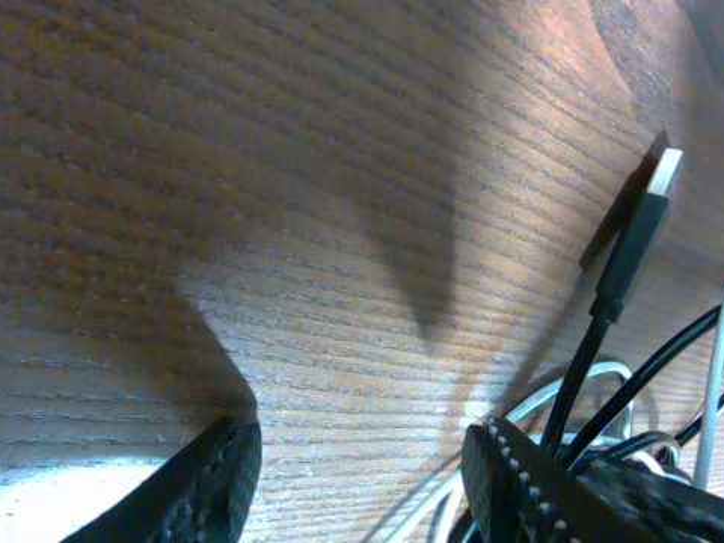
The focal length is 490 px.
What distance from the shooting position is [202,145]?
7.1cm

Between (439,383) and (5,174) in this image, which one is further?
(439,383)

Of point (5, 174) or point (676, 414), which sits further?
point (676, 414)

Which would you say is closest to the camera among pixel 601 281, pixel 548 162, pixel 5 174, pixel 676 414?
pixel 5 174

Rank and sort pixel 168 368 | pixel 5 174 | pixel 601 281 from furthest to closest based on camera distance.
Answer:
pixel 601 281
pixel 168 368
pixel 5 174

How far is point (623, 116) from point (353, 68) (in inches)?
2.83

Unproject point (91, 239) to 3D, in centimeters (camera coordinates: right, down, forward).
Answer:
(-3.8, -0.5, 6.9)

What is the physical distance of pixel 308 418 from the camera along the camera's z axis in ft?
0.34

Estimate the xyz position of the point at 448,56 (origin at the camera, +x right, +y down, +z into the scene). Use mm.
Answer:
(15, -37, 85)

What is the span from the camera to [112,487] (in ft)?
0.29

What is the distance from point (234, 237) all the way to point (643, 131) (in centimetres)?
10.2

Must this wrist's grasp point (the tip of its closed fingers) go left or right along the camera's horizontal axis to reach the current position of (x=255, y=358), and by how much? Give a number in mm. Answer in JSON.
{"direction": "left", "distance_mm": 19}

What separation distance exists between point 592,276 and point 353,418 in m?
0.08

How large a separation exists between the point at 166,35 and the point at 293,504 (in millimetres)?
99

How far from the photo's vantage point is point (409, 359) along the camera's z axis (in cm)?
11.1

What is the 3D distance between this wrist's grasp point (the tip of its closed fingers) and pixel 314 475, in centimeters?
2.4

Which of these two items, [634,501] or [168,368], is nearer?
[168,368]

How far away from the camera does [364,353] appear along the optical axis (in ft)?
0.34

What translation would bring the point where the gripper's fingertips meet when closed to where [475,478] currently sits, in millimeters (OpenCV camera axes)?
(24, 8, 2)

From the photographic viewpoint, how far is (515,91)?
0.10 meters

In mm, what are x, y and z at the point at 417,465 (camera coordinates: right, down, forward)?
(15, 52, 130)

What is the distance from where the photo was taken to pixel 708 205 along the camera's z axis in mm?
149

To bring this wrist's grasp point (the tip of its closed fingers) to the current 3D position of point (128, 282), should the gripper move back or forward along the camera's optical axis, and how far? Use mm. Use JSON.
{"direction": "back", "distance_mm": 21}

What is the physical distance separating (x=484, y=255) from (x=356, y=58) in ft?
0.17

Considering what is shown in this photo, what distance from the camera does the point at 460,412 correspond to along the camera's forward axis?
130 mm

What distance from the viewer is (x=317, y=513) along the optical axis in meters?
0.12
